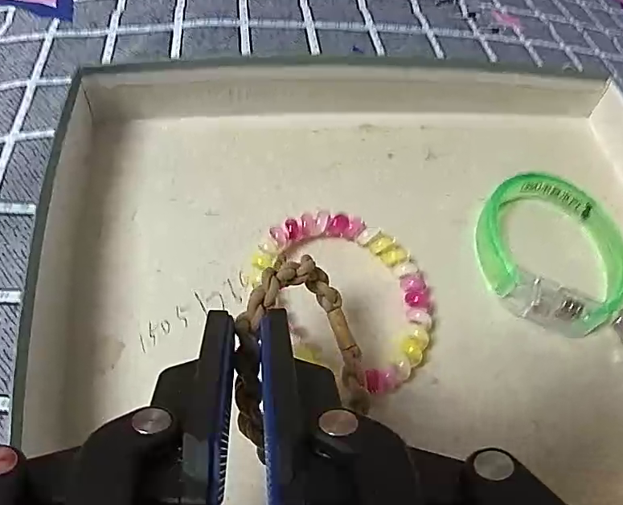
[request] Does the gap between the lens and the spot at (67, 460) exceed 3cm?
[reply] yes
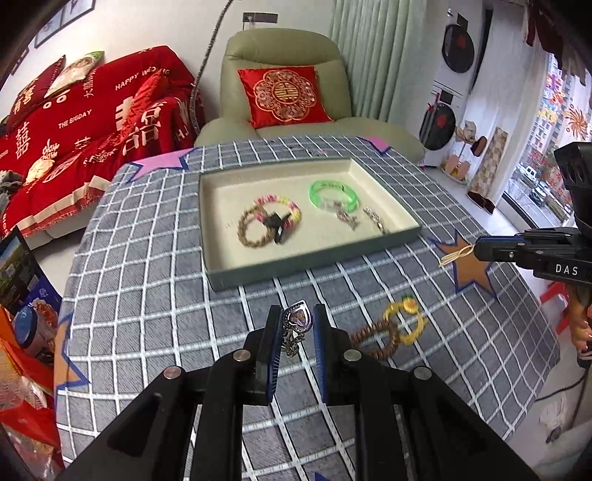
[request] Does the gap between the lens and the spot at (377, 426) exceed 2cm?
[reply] yes
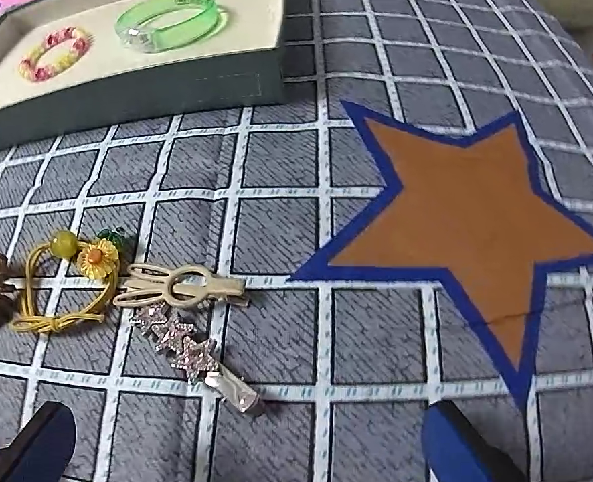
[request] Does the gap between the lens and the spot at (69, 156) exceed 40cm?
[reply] no
